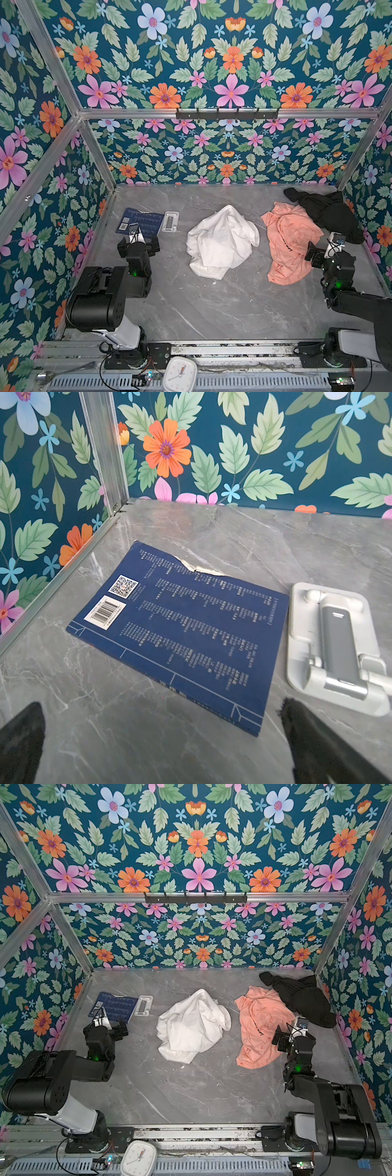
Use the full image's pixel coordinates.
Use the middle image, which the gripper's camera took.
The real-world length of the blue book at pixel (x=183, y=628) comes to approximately 187 mm.
